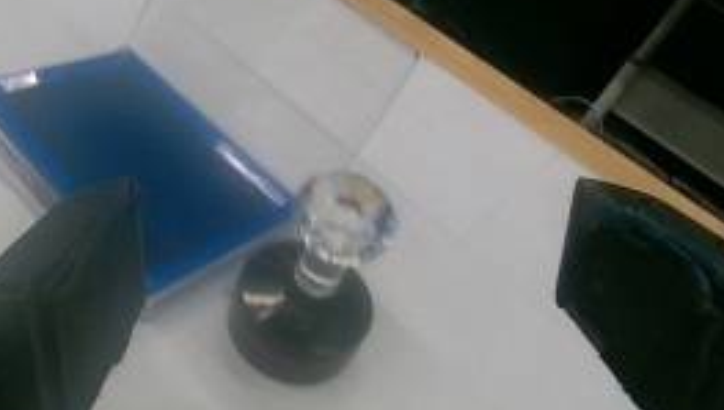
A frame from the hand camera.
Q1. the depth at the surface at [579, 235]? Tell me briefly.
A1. It's roughly 99 mm from the lens.

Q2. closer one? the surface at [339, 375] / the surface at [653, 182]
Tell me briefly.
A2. The surface at [339, 375], I think.

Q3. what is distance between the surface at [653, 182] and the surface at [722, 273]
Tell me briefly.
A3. Best guess: 452 mm.

